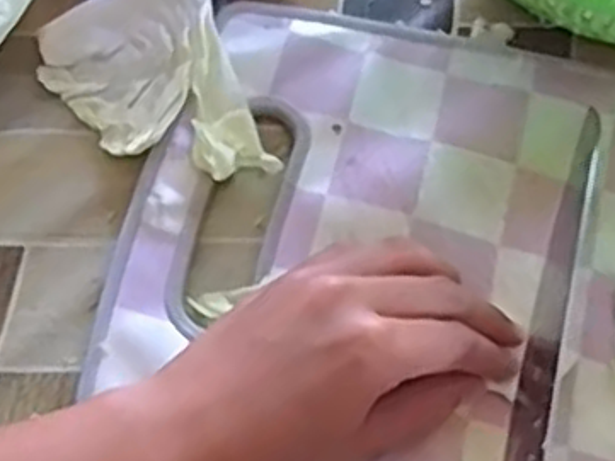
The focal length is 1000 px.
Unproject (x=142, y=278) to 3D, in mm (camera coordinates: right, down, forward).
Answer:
(-65, 19, 394)

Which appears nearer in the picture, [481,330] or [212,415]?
[212,415]

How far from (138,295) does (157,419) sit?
69 mm

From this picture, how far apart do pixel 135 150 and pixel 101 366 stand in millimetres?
91

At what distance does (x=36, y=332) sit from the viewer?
15.47 inches

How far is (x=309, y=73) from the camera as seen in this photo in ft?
1.43

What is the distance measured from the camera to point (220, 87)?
41.9 cm

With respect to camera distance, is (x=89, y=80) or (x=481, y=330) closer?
(x=481, y=330)

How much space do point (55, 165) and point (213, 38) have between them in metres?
0.09

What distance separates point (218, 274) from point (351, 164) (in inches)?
2.84

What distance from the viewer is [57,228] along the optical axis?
411 mm

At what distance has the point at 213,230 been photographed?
1.370 ft

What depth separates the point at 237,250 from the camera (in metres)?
0.41

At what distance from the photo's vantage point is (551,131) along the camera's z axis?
0.43 meters

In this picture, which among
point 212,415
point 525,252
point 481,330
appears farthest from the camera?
point 525,252

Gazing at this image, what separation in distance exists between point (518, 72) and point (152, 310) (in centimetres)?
19.0

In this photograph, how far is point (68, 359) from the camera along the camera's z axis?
39.1cm

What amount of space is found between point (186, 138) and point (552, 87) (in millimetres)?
159

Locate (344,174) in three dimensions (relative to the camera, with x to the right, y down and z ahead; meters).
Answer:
(0.015, -0.024, 0.421)

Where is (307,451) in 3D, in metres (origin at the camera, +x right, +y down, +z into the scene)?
(-0.001, 0.072, 0.340)

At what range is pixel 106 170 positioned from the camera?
0.42 m

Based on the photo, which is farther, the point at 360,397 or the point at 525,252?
the point at 525,252

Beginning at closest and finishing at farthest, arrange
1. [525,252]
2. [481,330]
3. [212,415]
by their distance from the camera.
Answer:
1. [212,415]
2. [481,330]
3. [525,252]
